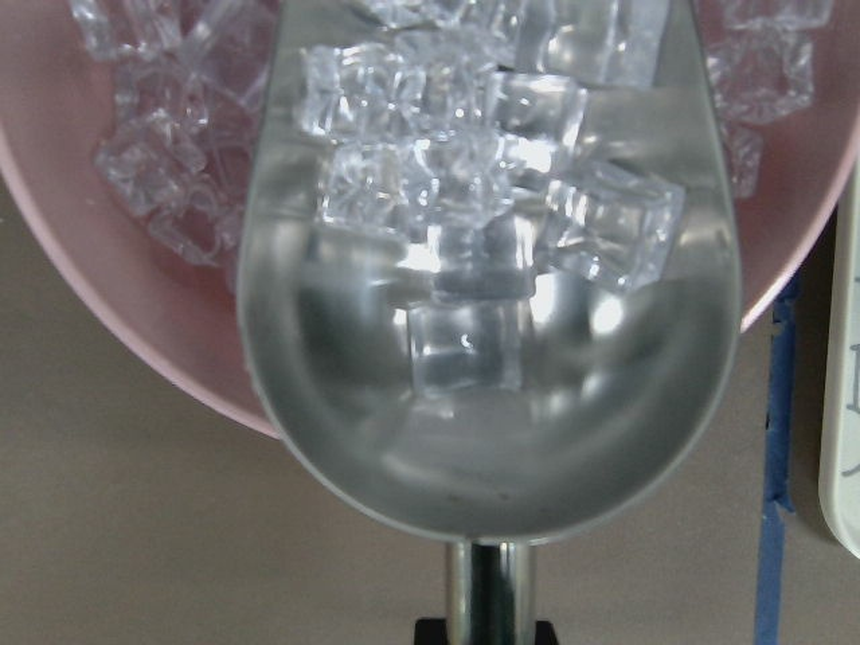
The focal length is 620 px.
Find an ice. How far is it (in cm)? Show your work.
Location: (613, 221)
Endpoints: (550, 208), (671, 246)
Span in the image = √((671 − 550)² + (246 − 208)²) = 127 px
True span ≈ 2.7 cm
Depth = focal length × true span / span in the image = 620 × 2.7 / 127 = 13.2 cm
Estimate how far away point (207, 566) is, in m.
0.234
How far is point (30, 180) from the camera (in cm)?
13.9
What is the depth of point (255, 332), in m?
0.126
